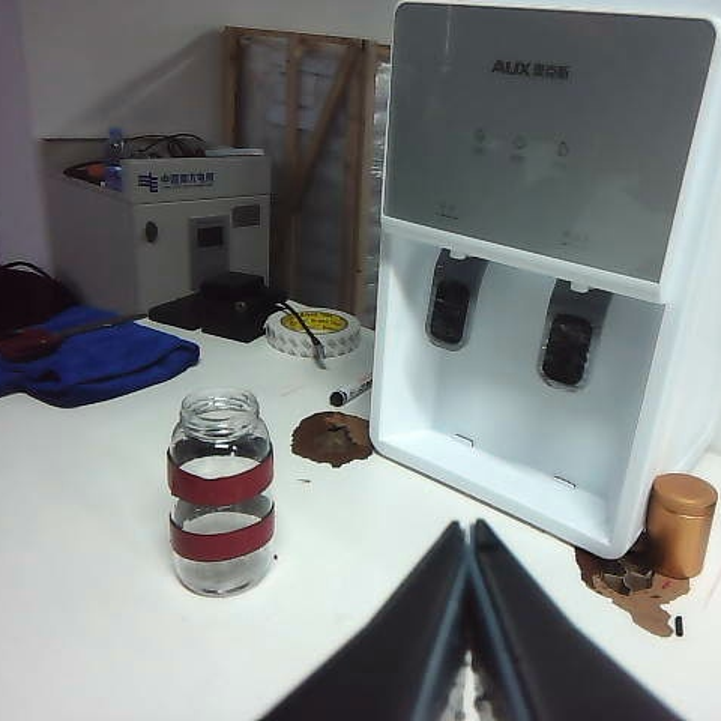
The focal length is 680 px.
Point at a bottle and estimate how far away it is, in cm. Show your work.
Location: (221, 446)
Edge pixels: (218, 389), (224, 593)
Apparent span = √((224 − 218)² + (593 − 389)²) = 204 px
Real span ≈ 13.3 cm
Depth = focal length × real span / apparent span = 680 × 13.3 / 204 = 44.3 cm
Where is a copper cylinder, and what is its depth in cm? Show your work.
Location: (681, 499)
Edge pixels: (667, 576), (689, 475)
Apparent span = √((689 − 667)² + (576 − 475)²) = 103 px
Real span ≈ 7.8 cm
Depth = focal length × real span / apparent span = 680 × 7.8 / 103 = 51.5 cm
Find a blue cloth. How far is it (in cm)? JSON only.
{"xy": [101, 364], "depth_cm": 68.6}
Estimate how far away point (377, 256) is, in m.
2.56
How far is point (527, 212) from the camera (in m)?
0.46
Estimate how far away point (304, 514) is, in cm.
53.6
